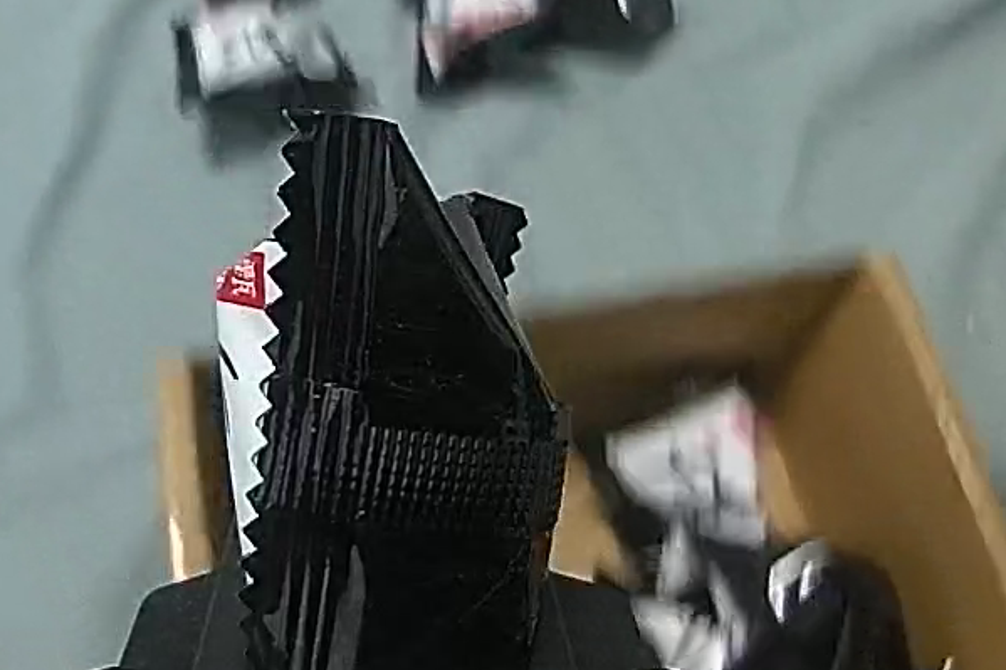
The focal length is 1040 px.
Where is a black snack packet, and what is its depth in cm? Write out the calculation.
Pixel: (402, 465)
Opposite edges: (247, 471), (565, 445)
Size in pixels = sqrt((565 - 247)^2 + (471 - 445)^2) = 319 px
Real size ≈ 2.6 cm
Depth = focal length * real size / size in pixels = 1040 * 2.6 / 319 = 8.5 cm
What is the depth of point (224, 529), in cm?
20.0
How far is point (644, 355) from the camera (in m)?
0.252
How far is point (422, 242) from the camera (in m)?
0.081
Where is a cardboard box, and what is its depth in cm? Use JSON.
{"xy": [869, 450], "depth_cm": 23.9}
